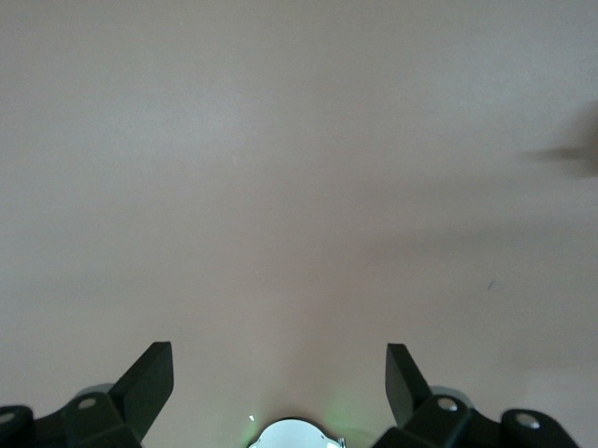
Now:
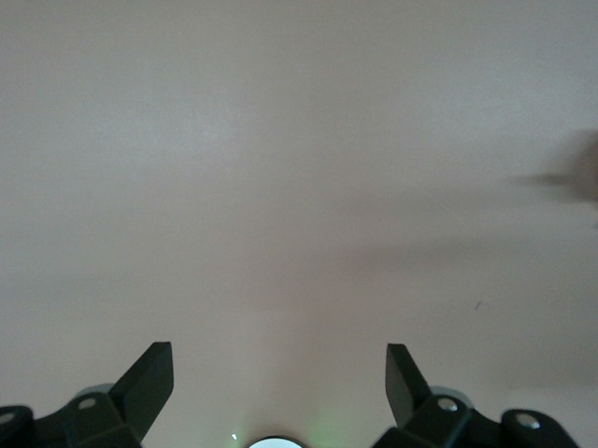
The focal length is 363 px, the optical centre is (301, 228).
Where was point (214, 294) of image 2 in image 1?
[226, 280]
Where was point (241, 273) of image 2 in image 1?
[252, 259]
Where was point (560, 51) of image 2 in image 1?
[572, 18]
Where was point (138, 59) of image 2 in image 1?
[143, 52]
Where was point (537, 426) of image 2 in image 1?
on the gripper
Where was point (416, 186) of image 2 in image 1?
[423, 166]
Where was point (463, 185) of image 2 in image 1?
[472, 163]
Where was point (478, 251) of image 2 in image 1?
[490, 230]
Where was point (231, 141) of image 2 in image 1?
[236, 129]
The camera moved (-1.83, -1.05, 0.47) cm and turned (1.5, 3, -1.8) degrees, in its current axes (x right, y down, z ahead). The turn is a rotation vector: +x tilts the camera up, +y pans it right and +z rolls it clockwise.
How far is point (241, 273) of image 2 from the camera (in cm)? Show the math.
Match in image 1: (252, 259)
Lens distortion: small
Without the rotation = (252, 259) rotated by (-1.5, -3, 1.8) degrees = (231, 267)
Parallax in x = 231 − 241 = -10 px
Pixels from centre = 231 − 301 = -70 px
Depth = (focal length × move right − pixels from centre × move ahead) ÷ parallax = (363 × (-1.83) − (-70) × 0.47) ÷ (-10) = (-664.29 − (-32.9)) ÷ (-10) = -631.39 ÷ (-10) = 63.1 cm
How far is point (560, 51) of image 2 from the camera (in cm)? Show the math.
Match in image 1: (572, 18)
Lens distortion: small
Without the rotation = (572, 18) rotated by (-1.5, -3, 1.8) degrees = (546, 46)
Parallax in x = 546 − 560 = -14 px
Pixels from centre = 546 − 301 = 245 px
Depth = (focal length × move right − pixels from centre × move ahead) ÷ parallax = (363 × (-1.83) − 245 × 0.47) ÷ (-14) = (-664.29 − 115.15) ÷ (-14) = -779.44 ÷ (-14) = 55.7 cm
